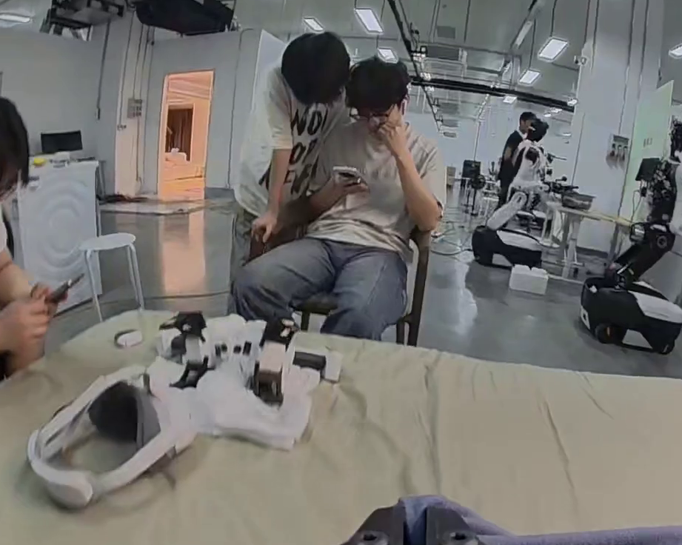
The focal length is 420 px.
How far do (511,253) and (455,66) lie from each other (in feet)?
16.037

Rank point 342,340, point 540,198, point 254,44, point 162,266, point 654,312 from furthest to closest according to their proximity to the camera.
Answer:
1. point 254,44
2. point 540,198
3. point 162,266
4. point 654,312
5. point 342,340

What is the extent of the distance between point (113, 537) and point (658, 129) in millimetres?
4427

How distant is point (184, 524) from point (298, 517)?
14.9 cm

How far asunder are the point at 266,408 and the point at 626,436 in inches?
26.63

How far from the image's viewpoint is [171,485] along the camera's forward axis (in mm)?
508

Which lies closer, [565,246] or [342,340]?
[342,340]

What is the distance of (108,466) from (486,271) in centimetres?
367.7

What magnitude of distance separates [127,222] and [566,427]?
18.970ft

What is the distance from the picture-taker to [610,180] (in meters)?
4.859

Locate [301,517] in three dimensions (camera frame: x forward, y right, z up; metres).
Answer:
(0.471, -0.060, -0.305)

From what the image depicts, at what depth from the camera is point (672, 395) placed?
2.550ft

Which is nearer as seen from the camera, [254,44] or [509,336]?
[509,336]

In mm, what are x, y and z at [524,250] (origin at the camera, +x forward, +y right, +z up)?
(3672, 1701, 236)

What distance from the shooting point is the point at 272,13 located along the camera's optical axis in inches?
268.90

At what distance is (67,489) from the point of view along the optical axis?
41.8cm

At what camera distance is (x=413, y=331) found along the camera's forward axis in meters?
1.377

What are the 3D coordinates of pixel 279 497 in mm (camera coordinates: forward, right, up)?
(504, -91, -294)

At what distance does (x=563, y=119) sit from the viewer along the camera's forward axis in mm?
6130

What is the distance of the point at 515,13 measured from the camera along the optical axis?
6.212m

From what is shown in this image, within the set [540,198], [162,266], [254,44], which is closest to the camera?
[162,266]

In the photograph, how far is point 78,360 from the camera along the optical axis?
2.723ft

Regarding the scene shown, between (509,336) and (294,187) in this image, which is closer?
(294,187)
